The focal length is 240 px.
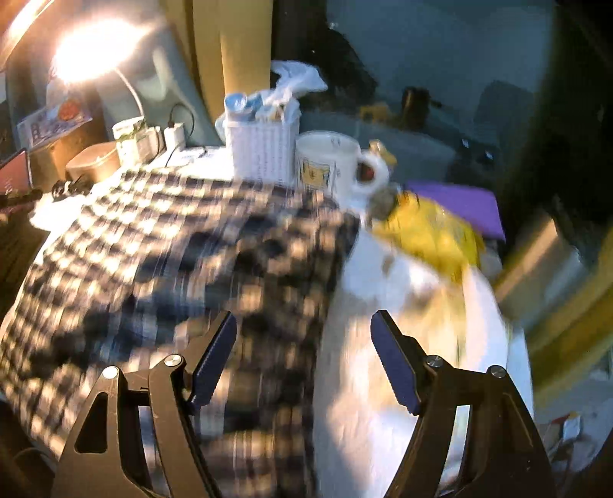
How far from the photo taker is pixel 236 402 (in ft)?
0.424

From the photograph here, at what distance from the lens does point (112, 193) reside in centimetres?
33.4

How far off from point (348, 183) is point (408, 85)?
421 mm

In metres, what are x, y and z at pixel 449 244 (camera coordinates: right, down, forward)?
(0.155, -0.006, 0.213)

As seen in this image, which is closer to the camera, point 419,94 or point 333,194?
point 333,194

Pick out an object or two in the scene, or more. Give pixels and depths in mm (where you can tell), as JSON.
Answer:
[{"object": "bear mug", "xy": [330, 165], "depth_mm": 305}, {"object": "bare white cover", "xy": [358, 383], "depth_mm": 175}, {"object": "lamp", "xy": [92, 50]}, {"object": "yellow bag", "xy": [433, 230], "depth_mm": 223}, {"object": "white basket", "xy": [263, 153], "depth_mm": 306}]

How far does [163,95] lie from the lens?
31.1cm

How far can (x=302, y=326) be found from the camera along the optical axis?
18.9 cm

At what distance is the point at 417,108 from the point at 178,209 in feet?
2.079

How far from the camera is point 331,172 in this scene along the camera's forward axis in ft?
1.025

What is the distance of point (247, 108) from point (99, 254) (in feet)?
0.926

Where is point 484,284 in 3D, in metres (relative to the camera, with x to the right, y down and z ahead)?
(0.148, 0.027, 0.149)

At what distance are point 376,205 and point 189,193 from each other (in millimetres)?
267

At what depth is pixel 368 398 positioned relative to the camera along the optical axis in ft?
0.538

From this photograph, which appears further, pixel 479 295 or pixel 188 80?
pixel 188 80

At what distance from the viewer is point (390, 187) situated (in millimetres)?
311

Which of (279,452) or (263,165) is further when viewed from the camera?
(263,165)

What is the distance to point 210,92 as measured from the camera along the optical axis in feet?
1.071
